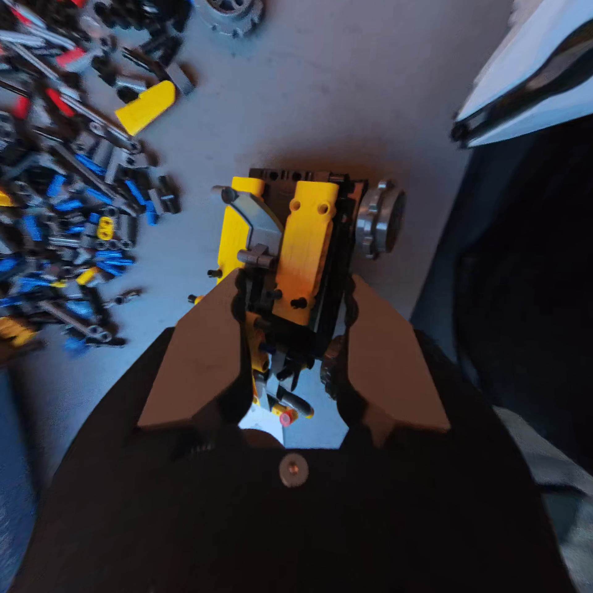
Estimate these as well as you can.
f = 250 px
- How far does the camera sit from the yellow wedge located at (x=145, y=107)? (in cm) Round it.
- Estimated at 15 centimeters.
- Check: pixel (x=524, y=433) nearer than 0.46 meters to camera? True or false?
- False
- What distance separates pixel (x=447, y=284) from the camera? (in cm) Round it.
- 29 centimeters or so.
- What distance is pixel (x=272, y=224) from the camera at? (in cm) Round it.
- I'd estimate 13 centimeters.
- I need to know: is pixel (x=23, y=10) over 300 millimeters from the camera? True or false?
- False
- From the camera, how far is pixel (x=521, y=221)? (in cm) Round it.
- Looks like 26 centimeters.
